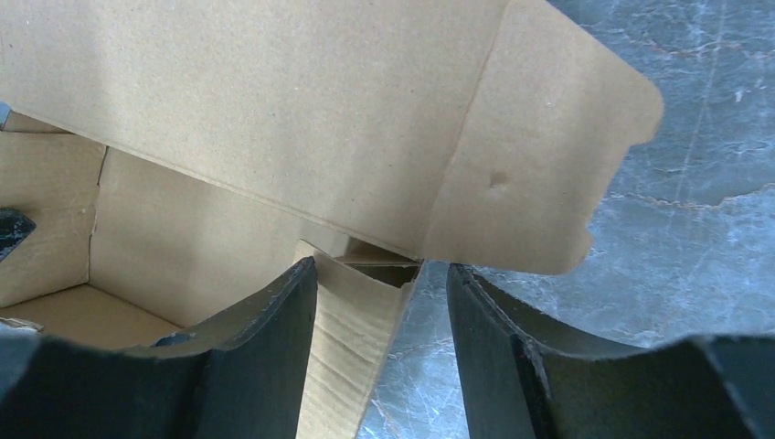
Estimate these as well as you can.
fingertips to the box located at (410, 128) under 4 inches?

Yep.

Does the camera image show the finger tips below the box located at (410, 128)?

Yep.

